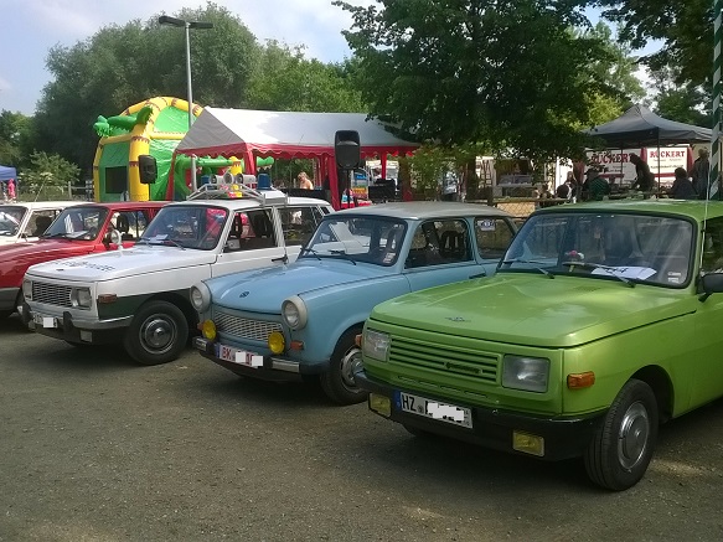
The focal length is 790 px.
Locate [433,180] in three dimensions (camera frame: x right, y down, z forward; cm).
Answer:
(149, -187, 1619)

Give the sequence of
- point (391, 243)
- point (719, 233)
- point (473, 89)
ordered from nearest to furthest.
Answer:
1. point (719, 233)
2. point (391, 243)
3. point (473, 89)

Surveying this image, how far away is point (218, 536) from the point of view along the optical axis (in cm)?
423

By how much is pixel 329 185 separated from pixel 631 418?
14.0m

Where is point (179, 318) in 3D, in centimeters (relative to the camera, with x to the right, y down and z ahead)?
(-195, 51, 851)

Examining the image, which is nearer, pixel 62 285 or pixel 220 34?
pixel 62 285

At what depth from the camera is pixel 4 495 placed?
494 cm

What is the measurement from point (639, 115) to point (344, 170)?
7.88 m

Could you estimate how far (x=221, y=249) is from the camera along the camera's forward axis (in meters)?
8.73

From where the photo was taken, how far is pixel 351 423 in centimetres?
615

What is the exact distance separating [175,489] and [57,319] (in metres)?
3.80

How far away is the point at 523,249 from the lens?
5963mm

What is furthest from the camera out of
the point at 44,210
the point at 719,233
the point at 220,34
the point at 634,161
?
the point at 220,34

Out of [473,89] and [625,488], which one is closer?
[625,488]

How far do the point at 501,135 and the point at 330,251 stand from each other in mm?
8050

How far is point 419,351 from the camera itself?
471 cm

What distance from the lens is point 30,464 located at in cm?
548

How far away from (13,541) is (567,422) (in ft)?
9.96

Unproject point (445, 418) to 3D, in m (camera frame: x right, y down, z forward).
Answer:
(0.49, 0.86, 4.55)

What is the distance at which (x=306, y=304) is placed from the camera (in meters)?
6.20

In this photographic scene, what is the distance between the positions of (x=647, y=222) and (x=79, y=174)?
49.2 meters

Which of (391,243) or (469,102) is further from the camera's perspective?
(469,102)

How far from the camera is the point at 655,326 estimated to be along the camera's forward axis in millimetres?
4557
